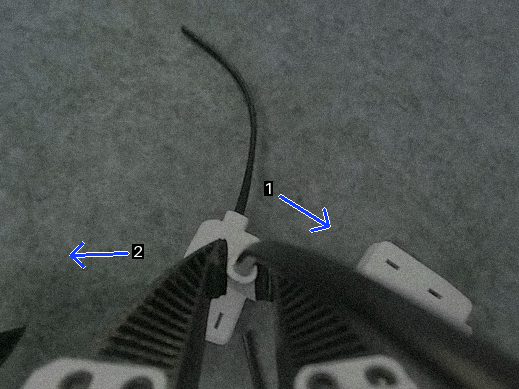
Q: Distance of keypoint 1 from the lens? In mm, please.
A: Roughly 188 mm.
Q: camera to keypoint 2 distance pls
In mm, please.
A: The depth is 178 mm.
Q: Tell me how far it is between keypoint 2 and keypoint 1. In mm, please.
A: My estimate is 127 mm.
